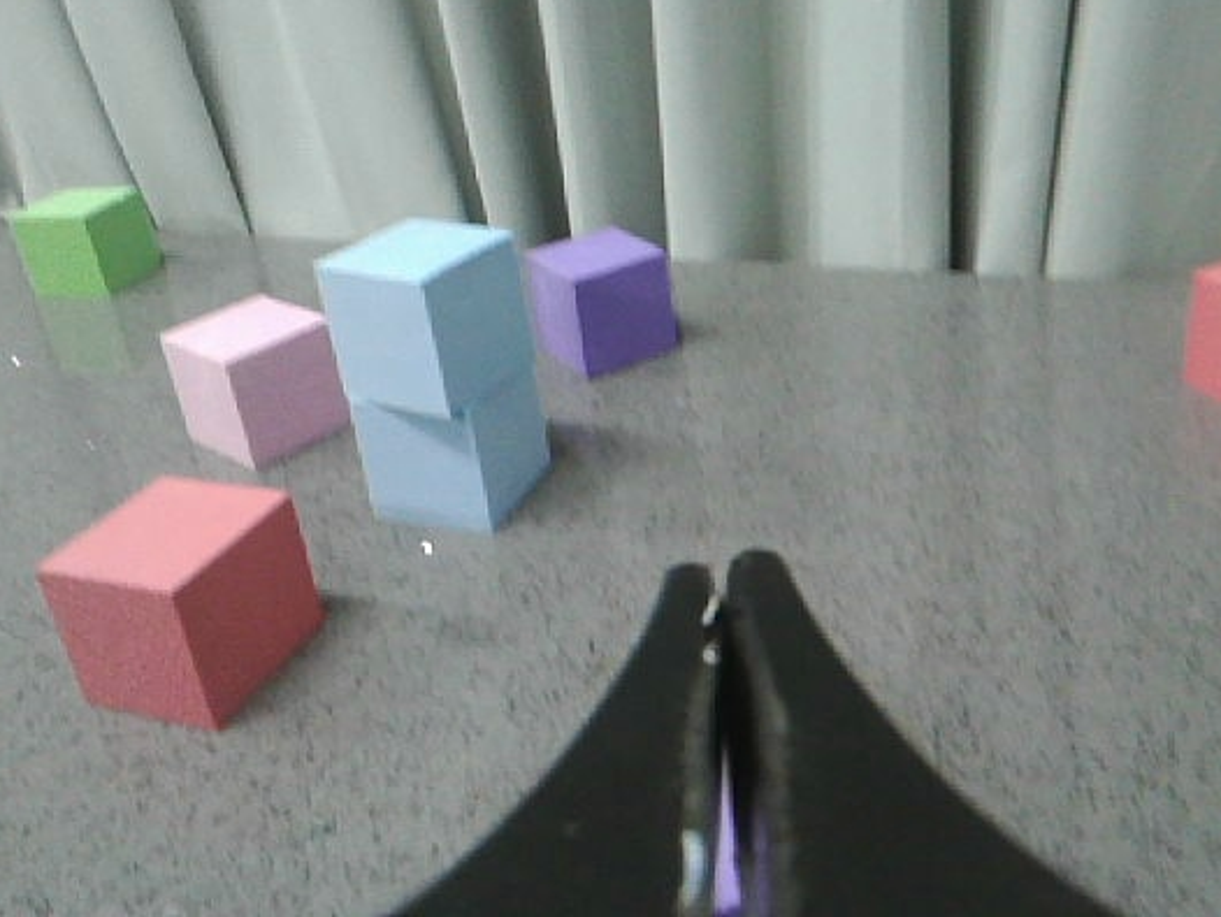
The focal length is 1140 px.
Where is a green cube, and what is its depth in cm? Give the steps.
Pixel: (84, 242)
Edges: (70, 191), (104, 293)
Apparent size = sqrt((104 - 70)**2 + (293 - 191)**2) = 108 px
Physical size ~ 7.6 cm
Distance = focal length * physical size / apparent size = 1140 * 7.6 / 108 = 80.2 cm
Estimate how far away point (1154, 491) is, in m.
0.49
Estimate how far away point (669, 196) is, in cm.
79.3
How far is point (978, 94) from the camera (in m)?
0.70
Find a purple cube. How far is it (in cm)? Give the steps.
Pixel: (600, 284)
Edges: (586, 236), (621, 366)
Apparent size = sqrt((621 - 586)**2 + (366 - 236)**2) = 135 px
Physical size ~ 7.9 cm
Distance = focal length * physical size / apparent size = 1140 * 7.9 / 135 = 66.7 cm
